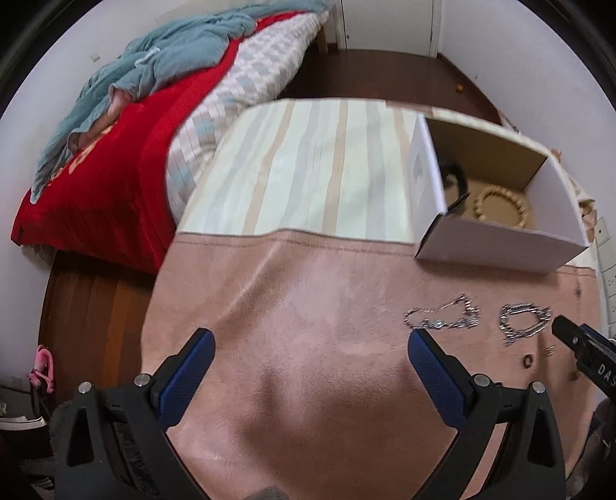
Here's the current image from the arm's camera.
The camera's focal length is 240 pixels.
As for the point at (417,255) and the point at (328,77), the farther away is the point at (328,77).
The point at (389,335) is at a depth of 169 mm.
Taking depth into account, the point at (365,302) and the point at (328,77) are 1593 mm apart.
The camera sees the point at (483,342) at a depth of 153 mm.
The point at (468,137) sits 173 mm from the camera.
